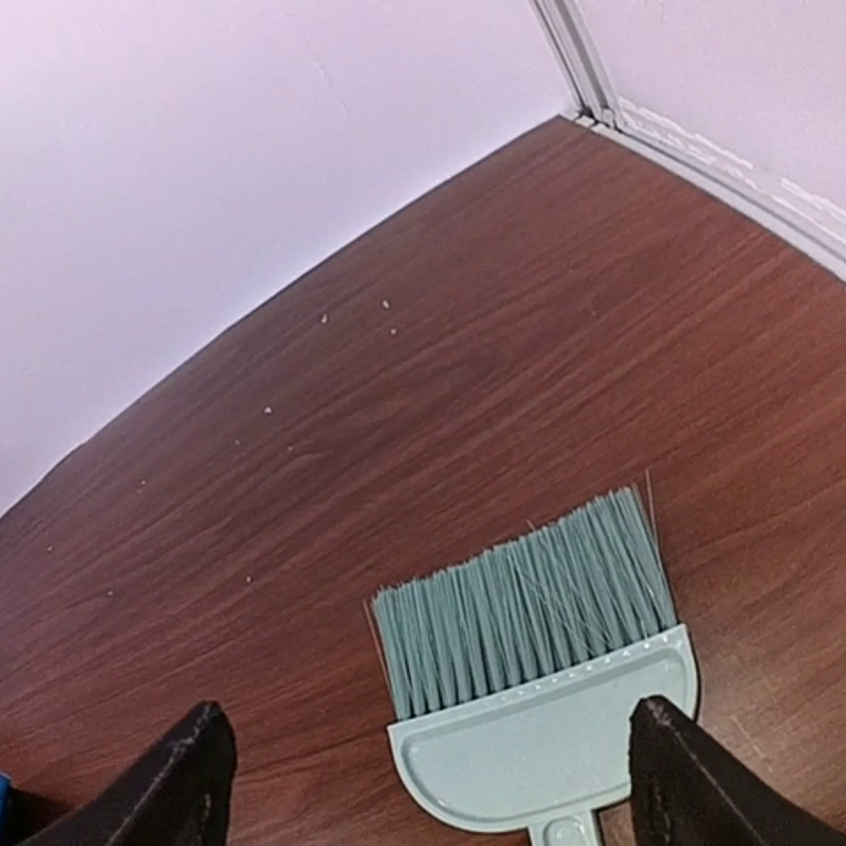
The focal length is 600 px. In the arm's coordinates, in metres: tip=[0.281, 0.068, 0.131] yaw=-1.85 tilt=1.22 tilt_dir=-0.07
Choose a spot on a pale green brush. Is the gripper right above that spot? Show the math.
Pale green brush: pixel (545, 705)
Going straight down, the gripper lands at: (609, 791)
Gap right in the image ~ -0.019 m
Gap up in the image ~ 0.036 m
Image right, in the arm's axes = (cos(yaw), sin(yaw)) = (cos(-1.85), sin(-1.85)) = (-0.276, -0.961)
Image up, in the arm's axes = (-sin(yaw), cos(yaw)) = (0.961, -0.276)
Move = gap right * image right + gap up * image up = -0.019 * (-0.276, -0.961) + 0.036 * (0.961, -0.276) = (0.040, 0.008) m
Goal = tip + move = (0.281, 0.068) + (0.040, 0.008) = (0.321, 0.076) m
Length of the move = sqrt(0.040**2 + 0.008**2) = 0.041 m
Lined up (within 0.02 m)? 0.041 >= 0.02, so no
